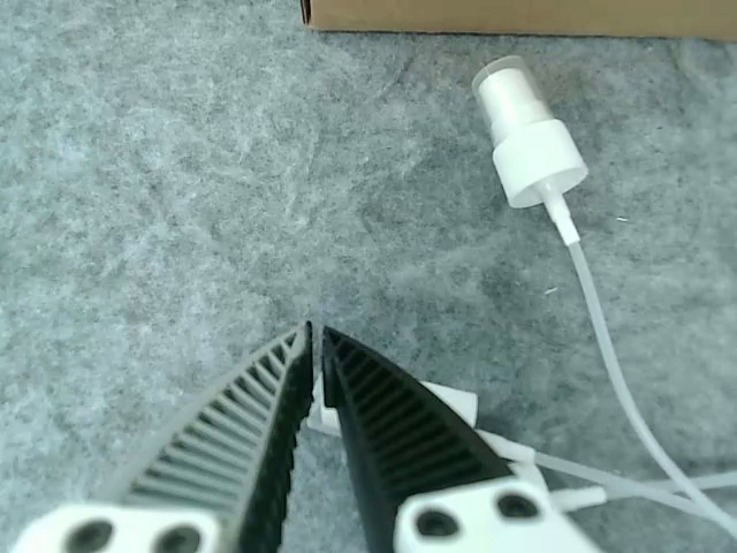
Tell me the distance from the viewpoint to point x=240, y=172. ~0.188 metres
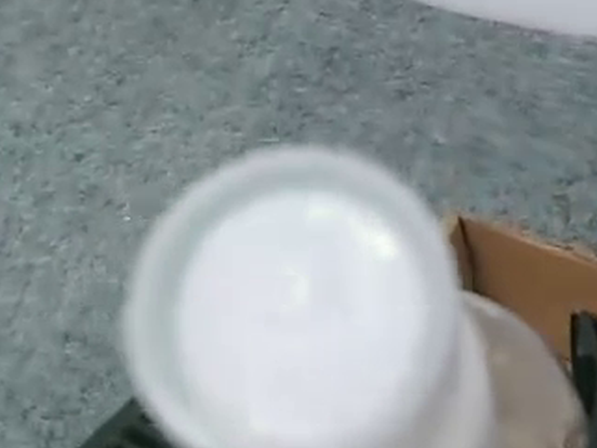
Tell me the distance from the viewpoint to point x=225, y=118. ~0.453 metres
